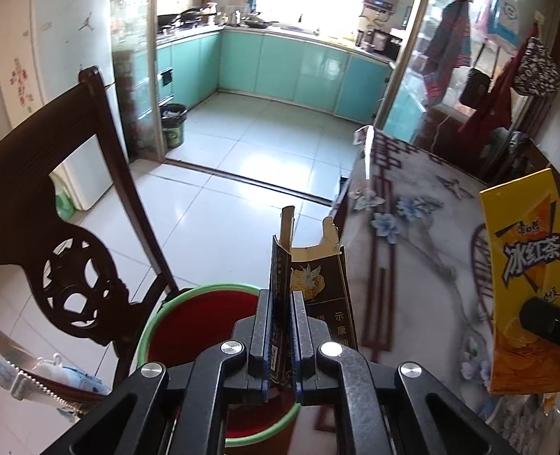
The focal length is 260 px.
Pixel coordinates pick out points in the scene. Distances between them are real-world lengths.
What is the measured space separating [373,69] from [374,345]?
2.439m

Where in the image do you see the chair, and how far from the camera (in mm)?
(66, 241), 298 mm

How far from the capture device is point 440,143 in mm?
1043

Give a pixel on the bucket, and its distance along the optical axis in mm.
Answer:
[192, 324], 404 mm

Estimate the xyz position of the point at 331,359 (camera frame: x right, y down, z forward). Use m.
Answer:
(0.016, 0.042, 0.073)

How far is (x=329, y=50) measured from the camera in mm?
1979

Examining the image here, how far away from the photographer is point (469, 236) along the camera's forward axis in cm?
44.4

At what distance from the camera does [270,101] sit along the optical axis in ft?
8.314

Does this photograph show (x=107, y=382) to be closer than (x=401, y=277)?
No

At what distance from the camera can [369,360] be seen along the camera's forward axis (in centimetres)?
26.2

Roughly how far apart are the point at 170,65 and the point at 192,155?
770 millimetres

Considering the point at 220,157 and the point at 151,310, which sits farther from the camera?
the point at 220,157

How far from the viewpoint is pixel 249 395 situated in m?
0.066

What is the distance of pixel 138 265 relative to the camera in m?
1.098

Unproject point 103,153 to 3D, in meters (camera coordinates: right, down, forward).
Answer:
(-0.288, -0.121, 0.338)

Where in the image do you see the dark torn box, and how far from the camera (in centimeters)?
[313, 295], 13.3 centimeters

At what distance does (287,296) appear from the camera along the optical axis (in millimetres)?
121

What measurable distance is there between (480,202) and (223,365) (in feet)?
2.469

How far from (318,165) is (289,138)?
1.312 ft

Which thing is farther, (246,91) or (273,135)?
(246,91)
